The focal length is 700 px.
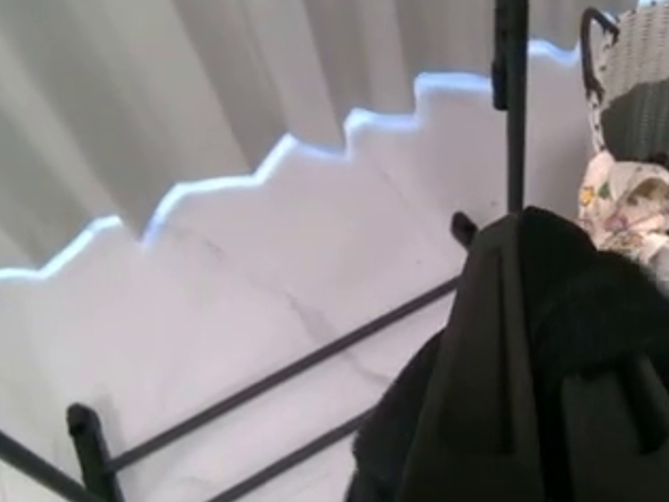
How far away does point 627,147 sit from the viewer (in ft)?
3.597

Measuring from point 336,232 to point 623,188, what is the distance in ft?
2.320

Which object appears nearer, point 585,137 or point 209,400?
point 209,400

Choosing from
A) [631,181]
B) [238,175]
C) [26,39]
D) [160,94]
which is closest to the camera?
[631,181]

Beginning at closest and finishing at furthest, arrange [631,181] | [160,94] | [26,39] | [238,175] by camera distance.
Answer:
[631,181] → [26,39] → [160,94] → [238,175]

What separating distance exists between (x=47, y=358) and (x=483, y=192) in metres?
0.830

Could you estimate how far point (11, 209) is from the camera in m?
1.298

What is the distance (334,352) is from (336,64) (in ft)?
1.820

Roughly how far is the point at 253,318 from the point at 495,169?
1.823 ft

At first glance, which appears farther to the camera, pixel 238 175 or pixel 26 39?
pixel 238 175

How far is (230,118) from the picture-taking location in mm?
1344

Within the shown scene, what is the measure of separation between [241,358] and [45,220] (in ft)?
1.470

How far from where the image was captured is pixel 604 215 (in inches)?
28.02

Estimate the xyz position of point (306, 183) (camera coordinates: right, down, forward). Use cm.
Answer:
(-4.7, -13.4, 142.8)

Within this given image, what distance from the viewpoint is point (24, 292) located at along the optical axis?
1370mm

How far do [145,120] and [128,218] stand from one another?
0.186 metres

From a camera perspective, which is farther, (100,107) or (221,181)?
(221,181)

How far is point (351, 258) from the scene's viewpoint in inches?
51.20

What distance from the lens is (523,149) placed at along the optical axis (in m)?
0.891

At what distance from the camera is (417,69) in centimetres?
144.8

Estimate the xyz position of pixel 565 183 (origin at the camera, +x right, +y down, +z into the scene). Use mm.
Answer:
(462, -134, 1319)

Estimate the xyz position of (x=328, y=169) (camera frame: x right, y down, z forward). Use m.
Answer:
(-0.005, -0.167, 1.444)

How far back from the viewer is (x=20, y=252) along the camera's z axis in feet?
4.452
